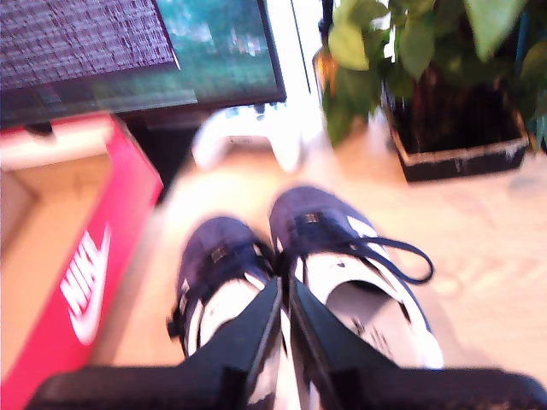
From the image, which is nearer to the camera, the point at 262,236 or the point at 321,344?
the point at 321,344

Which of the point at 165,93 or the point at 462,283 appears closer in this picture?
the point at 462,283

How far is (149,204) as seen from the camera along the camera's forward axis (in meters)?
0.445

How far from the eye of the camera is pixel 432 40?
1.030ft

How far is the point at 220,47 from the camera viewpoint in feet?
1.252

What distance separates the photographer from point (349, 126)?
498 mm

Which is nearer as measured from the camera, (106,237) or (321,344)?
(321,344)

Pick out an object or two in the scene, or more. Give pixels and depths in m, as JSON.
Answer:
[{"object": "white swoosh", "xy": [88, 324], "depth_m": 0.348}]

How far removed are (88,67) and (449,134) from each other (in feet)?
1.346

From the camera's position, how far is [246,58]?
0.385m

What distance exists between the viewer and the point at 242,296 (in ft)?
0.917

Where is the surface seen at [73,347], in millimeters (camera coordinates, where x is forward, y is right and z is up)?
(331, -174, -121)

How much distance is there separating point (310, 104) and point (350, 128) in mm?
120

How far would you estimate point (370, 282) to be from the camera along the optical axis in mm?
281

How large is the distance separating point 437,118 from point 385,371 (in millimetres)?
450

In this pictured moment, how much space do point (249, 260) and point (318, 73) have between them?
0.268m

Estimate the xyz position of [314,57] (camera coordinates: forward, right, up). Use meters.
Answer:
(0.472, 0.044, 0.179)

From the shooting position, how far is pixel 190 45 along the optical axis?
38.6cm
